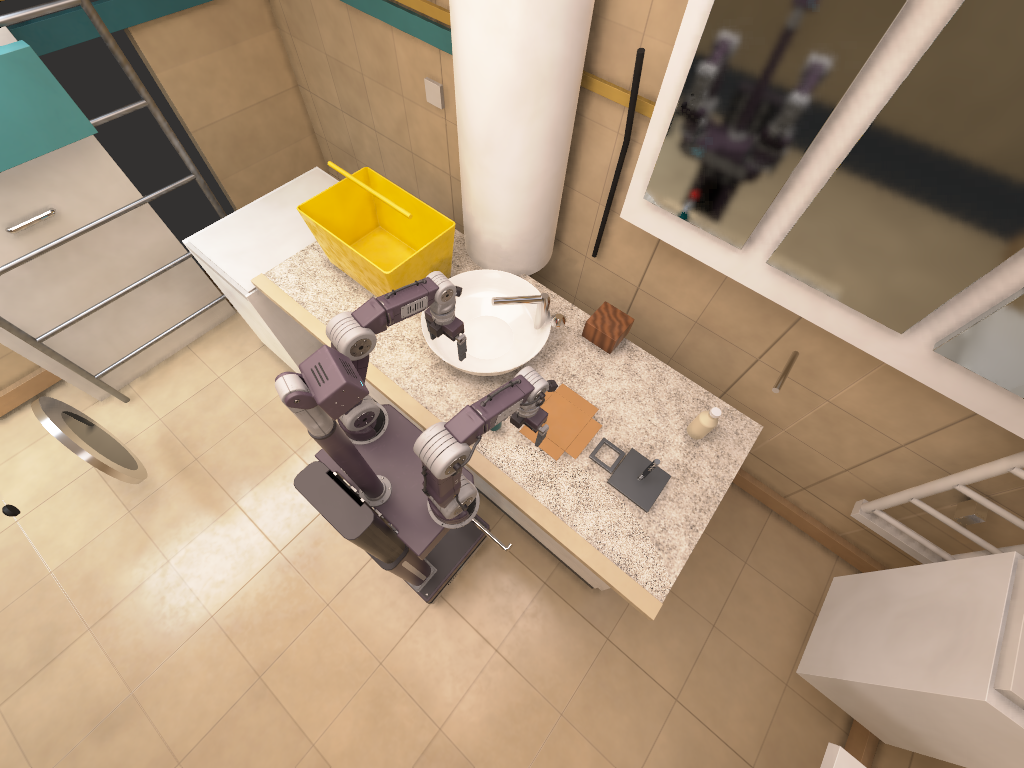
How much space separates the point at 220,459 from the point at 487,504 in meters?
1.529

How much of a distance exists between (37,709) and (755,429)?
127.71 inches

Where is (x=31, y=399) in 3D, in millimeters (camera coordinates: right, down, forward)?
(-2851, 92, 2546)

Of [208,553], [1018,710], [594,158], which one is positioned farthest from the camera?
[208,553]

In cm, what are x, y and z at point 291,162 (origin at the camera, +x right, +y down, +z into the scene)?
(-152.3, -153.0, 296.6)

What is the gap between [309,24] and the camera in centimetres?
225.8

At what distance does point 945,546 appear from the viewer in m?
1.849

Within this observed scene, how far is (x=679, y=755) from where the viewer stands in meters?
1.872

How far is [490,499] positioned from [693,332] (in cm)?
133.3

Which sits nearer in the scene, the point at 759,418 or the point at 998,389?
the point at 998,389

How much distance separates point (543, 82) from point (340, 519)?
1.378m

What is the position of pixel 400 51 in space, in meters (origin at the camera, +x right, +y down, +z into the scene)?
(-0.513, -1.530, 1.975)

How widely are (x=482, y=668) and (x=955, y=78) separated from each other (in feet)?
8.014

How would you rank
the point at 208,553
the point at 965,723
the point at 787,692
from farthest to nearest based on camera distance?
1. the point at 208,553
2. the point at 787,692
3. the point at 965,723

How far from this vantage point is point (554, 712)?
1.926 metres

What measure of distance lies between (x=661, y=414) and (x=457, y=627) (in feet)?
4.616

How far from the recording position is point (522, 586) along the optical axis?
7.126ft

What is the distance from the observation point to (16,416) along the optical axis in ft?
8.171

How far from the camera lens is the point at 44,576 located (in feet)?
6.880

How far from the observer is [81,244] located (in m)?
2.053

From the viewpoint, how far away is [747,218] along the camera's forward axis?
123.8 centimetres

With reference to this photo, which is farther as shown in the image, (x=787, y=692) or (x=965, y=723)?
(x=787, y=692)
